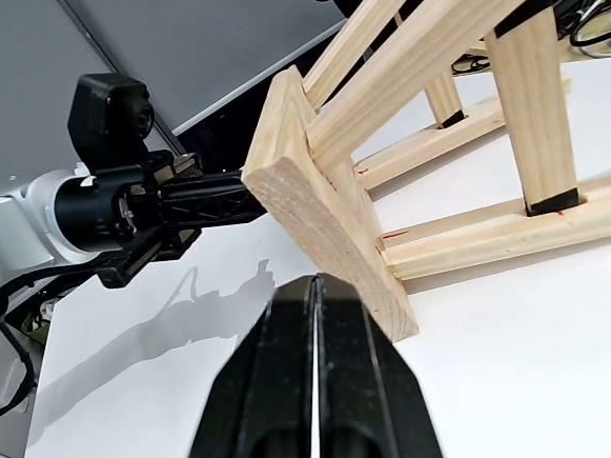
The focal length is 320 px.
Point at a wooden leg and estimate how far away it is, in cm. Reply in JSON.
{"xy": [524, 54], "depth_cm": 14.3}
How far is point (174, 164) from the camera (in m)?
0.215
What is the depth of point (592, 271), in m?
0.184
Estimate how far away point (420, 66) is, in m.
0.131
